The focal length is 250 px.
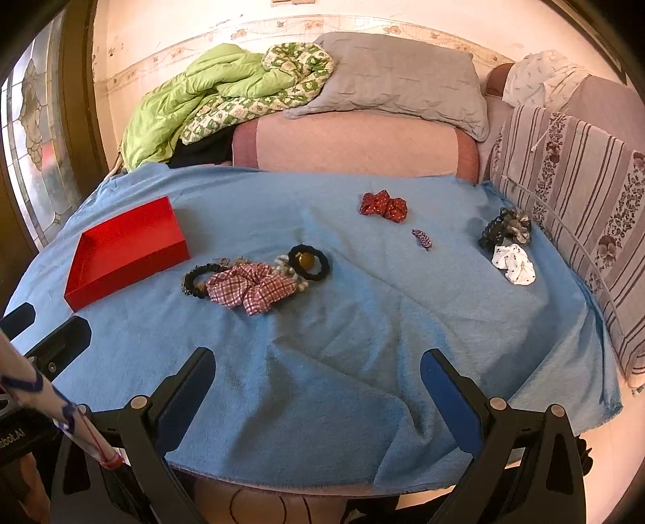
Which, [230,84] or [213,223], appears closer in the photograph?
[213,223]

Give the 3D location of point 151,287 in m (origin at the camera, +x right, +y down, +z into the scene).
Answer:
(-0.246, 0.015, 0.305)

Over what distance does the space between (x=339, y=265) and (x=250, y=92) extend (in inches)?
25.57

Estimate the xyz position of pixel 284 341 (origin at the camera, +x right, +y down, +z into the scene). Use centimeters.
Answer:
(-3.3, 6.3, 23.8)

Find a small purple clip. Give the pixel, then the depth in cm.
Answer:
(422, 239), 38.8 cm

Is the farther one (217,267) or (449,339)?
(217,267)

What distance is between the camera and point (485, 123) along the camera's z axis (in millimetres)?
567

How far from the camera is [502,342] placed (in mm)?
231

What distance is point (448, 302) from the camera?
11.31 inches

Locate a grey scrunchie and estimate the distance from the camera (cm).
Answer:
(506, 233), 38.4 cm

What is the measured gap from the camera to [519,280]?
0.300 metres

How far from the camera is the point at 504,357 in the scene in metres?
0.216

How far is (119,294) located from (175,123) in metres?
0.674

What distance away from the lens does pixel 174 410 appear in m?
0.063

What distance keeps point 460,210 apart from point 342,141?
38.6cm

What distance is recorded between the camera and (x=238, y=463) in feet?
0.509

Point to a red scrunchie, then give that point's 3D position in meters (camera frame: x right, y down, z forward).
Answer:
(383, 206), at (0.121, -0.130, 0.433)

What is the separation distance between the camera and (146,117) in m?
0.589

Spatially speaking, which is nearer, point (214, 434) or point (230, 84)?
point (214, 434)

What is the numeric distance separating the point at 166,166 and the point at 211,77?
0.340 metres
